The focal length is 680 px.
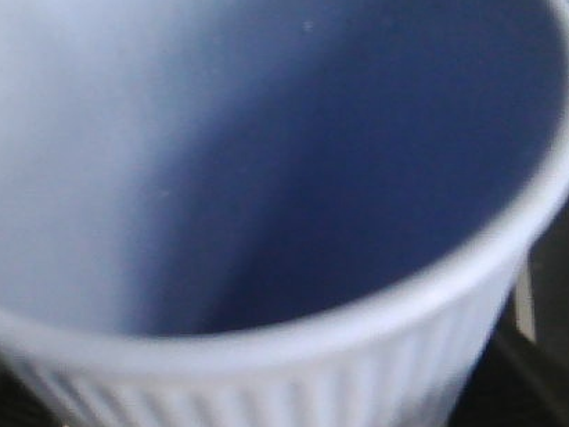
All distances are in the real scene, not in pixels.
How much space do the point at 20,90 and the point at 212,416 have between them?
6.0 cm

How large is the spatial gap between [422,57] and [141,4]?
0.146 feet

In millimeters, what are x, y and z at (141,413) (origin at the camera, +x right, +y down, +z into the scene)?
(-13, 18, 62)

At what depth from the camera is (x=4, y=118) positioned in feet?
0.313

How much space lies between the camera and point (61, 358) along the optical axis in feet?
0.182

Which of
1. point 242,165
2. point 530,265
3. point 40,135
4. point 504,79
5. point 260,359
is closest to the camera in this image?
point 260,359

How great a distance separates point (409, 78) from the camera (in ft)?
0.326

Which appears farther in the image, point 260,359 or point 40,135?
point 40,135

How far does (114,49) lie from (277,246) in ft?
0.175

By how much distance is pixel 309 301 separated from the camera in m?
0.145

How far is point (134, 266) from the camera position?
0.412 ft

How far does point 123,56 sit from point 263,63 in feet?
0.076

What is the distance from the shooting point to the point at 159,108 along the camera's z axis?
0.116 meters

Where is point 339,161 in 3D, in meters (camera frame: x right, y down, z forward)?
(0.010, -0.009, 0.121)

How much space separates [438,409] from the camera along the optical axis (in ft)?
0.287

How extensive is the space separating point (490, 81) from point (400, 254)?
0.148ft

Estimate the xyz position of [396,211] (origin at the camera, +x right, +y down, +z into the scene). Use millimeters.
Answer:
(19, 0, 118)

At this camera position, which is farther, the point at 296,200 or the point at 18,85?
the point at 296,200

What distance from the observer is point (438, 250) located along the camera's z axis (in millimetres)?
112

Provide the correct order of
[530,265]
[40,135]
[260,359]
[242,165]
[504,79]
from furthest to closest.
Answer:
[530,265], [242,165], [40,135], [504,79], [260,359]

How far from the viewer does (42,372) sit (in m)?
0.060

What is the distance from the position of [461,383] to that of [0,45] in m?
0.078

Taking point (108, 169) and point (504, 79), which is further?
point (108, 169)
